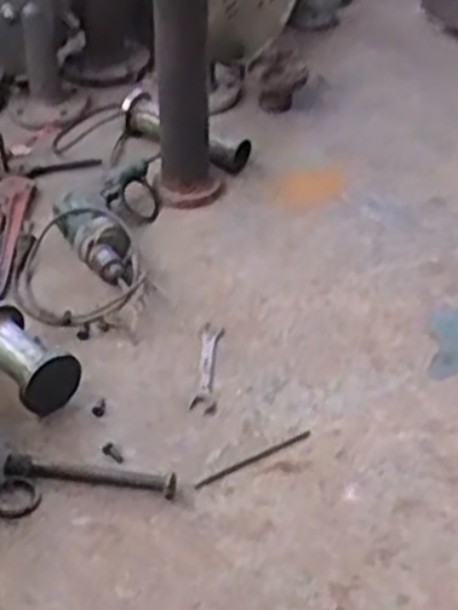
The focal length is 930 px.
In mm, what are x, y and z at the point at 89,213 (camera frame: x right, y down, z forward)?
(-216, -140, 1431)

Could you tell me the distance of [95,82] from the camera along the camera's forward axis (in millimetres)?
1910

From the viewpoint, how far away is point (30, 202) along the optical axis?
1531 millimetres

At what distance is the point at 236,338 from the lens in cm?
131.5

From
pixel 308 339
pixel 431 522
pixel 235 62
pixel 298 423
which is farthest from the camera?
pixel 235 62

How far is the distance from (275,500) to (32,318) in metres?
0.470

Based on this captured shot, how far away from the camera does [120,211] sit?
1.477 metres

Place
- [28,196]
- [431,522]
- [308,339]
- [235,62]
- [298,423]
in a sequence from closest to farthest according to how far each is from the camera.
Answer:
[431,522] → [298,423] → [308,339] → [28,196] → [235,62]

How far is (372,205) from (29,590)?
0.838 m

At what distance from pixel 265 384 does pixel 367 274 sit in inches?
10.77

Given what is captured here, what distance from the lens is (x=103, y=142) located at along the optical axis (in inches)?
83.71

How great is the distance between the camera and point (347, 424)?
1.246 meters

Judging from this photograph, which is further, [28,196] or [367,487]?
[28,196]

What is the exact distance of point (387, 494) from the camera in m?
1.126

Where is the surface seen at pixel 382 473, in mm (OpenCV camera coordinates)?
(187, 208, 1142)

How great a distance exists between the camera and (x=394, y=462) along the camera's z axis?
3.801ft

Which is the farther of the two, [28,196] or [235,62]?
[235,62]

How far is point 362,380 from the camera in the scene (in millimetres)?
1280

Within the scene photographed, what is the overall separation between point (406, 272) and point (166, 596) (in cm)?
65.9

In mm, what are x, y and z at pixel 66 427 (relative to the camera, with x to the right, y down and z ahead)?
(-211, 160, 1183)

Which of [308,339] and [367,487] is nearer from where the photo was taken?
[367,487]

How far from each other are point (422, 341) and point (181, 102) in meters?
0.531

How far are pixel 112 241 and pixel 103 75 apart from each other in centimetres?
65.1
